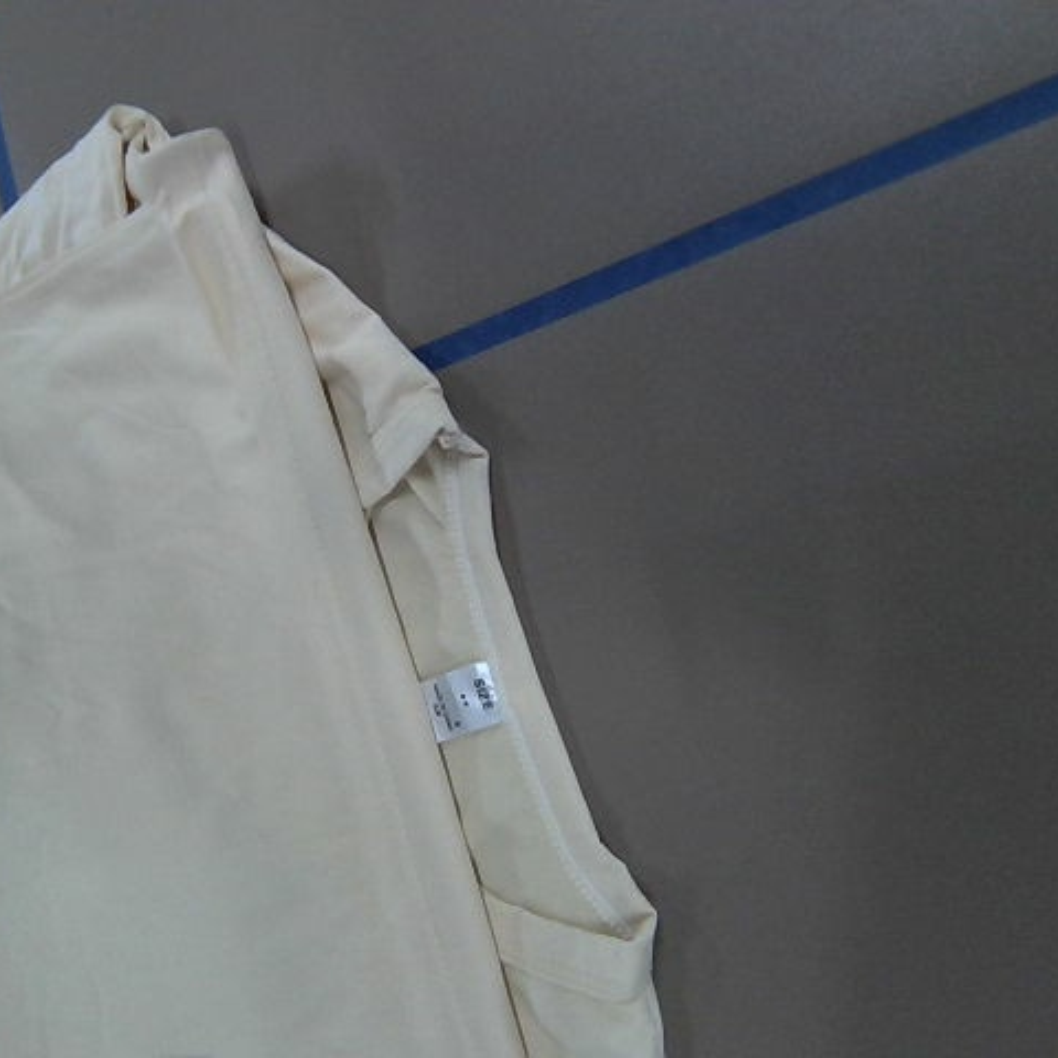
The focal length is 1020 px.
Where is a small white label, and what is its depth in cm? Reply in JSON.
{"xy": [461, 699], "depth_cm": 33.2}
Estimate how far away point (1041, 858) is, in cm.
26.1
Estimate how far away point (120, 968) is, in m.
0.390
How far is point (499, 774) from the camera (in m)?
0.326
